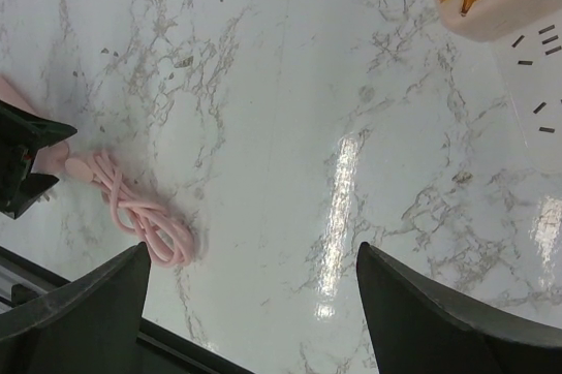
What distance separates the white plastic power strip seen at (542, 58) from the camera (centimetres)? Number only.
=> 23.0
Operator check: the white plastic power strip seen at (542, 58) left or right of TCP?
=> right
